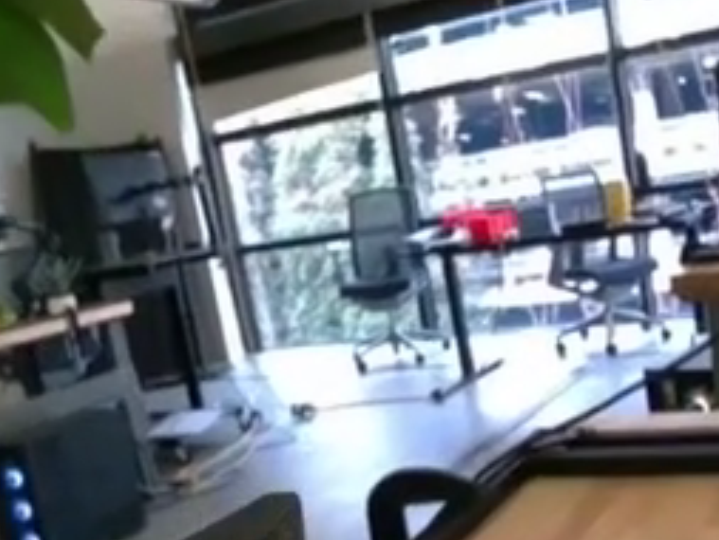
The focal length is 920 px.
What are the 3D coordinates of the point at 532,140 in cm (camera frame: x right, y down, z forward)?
(91.6, -66.7, 481.8)

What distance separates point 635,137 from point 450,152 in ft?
3.315

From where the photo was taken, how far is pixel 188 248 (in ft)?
16.968

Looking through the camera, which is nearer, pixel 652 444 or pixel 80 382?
pixel 652 444

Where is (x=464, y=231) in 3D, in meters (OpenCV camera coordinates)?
(0.553, -0.190, 4.744)

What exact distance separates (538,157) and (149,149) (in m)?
2.067

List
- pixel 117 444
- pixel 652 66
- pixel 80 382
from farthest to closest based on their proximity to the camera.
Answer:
pixel 652 66
pixel 80 382
pixel 117 444

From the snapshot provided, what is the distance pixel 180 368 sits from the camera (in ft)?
16.042

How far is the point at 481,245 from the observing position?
4.683 metres

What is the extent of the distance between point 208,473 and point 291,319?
4.869 ft

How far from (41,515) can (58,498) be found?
8.5 cm

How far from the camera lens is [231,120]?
5650mm

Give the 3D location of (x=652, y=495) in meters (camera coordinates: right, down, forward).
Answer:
(0.242, 0.186, 0.723)

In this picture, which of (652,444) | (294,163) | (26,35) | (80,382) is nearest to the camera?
(26,35)

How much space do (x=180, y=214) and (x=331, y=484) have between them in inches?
80.53

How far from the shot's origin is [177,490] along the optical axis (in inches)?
158.18

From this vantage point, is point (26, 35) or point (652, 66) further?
point (652, 66)

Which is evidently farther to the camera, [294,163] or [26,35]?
[294,163]

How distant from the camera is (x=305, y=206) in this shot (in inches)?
213.69

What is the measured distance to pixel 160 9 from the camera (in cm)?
561.1

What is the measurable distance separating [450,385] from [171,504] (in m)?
1.512

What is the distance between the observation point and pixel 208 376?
206.51 inches

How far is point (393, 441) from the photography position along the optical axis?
411.1 centimetres
